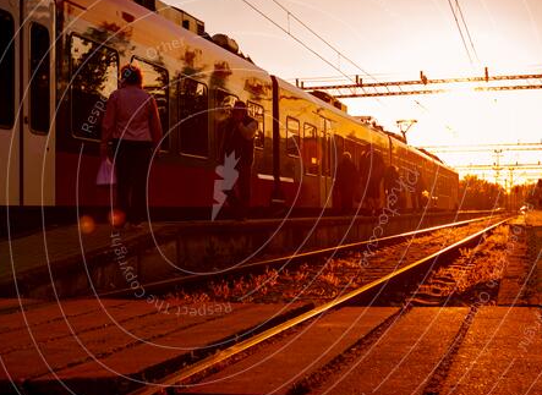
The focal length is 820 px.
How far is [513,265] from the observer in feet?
29.7

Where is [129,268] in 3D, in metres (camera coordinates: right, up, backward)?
(-1.38, -0.69, -7.93)

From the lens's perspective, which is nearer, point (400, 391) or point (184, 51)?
point (400, 391)

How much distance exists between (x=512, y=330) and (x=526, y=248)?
25.1 ft

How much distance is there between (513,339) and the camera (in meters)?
4.15

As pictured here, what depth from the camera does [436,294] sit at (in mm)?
7396

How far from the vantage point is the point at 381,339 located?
167 inches

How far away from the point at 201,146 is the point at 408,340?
8355 millimetres

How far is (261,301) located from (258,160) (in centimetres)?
859

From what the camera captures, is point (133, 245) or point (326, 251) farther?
point (326, 251)

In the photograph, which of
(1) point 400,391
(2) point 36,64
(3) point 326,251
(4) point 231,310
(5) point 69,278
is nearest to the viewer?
(1) point 400,391

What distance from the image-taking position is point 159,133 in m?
8.74

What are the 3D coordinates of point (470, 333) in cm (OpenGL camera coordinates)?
(105, -72, -439)

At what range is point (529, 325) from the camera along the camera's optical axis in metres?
4.61

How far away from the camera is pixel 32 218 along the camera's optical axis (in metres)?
8.82

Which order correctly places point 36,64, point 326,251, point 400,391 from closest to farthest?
point 400,391
point 36,64
point 326,251

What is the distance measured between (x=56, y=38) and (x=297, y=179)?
31.1 feet

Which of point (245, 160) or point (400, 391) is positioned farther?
point (245, 160)

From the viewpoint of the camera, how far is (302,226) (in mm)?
15002

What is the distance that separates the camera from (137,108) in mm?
8417

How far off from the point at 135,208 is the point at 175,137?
2.32 metres

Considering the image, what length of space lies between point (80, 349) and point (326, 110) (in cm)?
1672

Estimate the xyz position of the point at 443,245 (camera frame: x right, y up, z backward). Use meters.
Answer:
(3.14, -0.87, -15.22)
